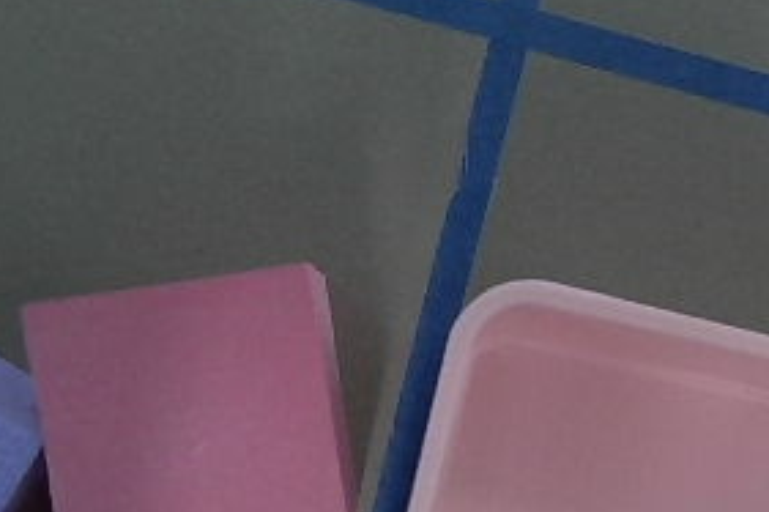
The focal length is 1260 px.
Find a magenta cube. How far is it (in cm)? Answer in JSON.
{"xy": [190, 395], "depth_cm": 25.4}
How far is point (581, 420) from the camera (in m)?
0.325
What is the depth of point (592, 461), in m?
0.326
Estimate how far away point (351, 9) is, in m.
0.313
